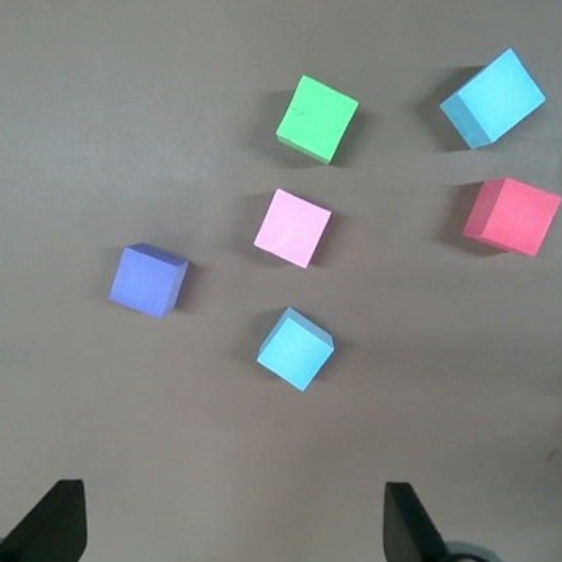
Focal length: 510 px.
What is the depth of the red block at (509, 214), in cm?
50.3
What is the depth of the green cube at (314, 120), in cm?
47.2
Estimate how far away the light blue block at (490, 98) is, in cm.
48.6
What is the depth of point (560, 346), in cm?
58.7
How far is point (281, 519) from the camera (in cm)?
65.6
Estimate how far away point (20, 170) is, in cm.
57.4
